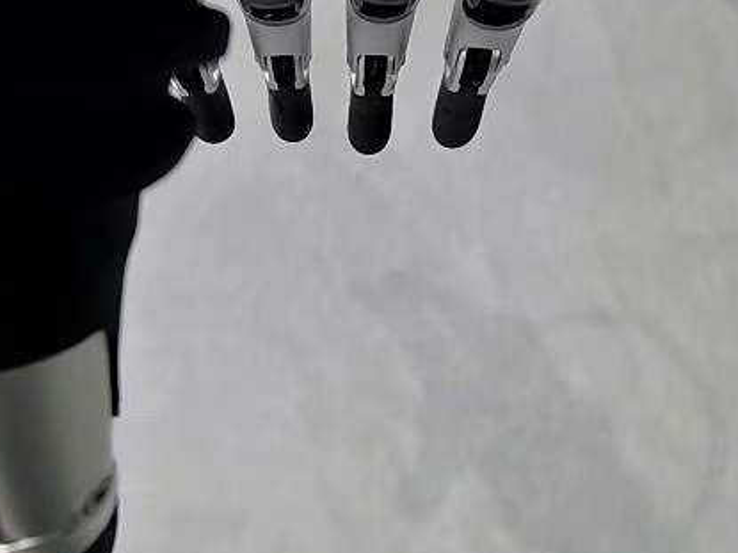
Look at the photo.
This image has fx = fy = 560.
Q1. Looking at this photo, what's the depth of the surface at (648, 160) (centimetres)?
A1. It's about 41.2 centimetres away.

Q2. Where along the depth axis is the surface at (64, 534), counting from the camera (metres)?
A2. I'd say 0.079 metres.

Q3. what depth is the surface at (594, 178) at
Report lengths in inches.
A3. Roughly 15.3 inches.

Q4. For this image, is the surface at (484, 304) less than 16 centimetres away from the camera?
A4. no

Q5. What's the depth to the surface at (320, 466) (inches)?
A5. About 11.7 inches from the camera.

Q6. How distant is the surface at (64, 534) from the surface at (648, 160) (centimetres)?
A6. Looks like 42.7 centimetres.

